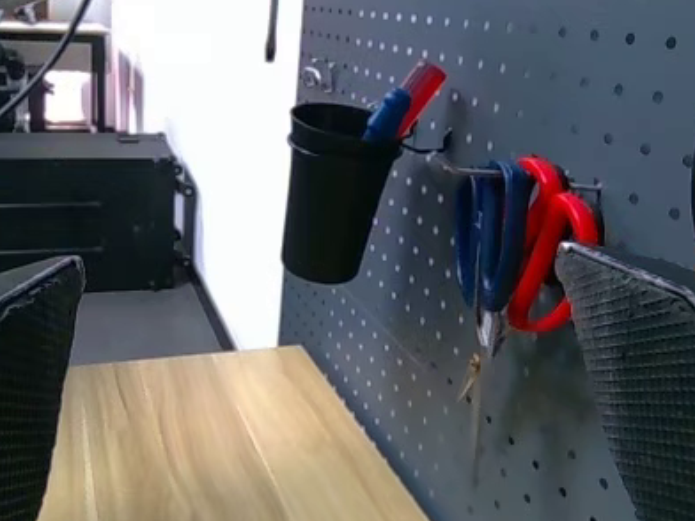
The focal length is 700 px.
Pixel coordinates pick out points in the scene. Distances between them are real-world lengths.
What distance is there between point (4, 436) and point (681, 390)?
73mm

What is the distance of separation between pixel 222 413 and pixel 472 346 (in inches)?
10.69

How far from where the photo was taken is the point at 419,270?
540 mm

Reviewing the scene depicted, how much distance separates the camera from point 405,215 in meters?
0.55

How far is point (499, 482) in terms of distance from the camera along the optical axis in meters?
0.47

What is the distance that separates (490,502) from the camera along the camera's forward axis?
18.80 inches

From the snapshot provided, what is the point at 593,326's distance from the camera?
103 millimetres

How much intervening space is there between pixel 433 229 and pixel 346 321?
0.640 feet

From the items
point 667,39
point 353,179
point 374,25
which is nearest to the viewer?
point 667,39

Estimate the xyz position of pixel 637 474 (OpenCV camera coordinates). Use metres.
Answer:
(0.036, 0.026, 0.092)

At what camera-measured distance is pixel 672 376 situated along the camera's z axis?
8.3 centimetres

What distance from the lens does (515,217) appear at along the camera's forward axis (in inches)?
13.56

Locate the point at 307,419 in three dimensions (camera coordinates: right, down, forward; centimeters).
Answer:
(-3.7, 14.5, 65.1)

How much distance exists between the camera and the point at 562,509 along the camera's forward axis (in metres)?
0.41

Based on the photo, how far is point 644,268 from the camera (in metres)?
0.09

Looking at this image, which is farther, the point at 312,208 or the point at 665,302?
the point at 312,208

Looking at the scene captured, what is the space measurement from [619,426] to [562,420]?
1.067 feet

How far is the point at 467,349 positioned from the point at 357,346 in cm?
18.7

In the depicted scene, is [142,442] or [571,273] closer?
[571,273]

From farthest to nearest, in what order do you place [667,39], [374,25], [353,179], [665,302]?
[374,25]
[353,179]
[667,39]
[665,302]

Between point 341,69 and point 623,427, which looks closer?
point 623,427

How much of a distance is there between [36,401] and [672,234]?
0.997 feet

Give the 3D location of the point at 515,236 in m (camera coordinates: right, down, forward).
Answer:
(0.079, -0.012, 0.347)
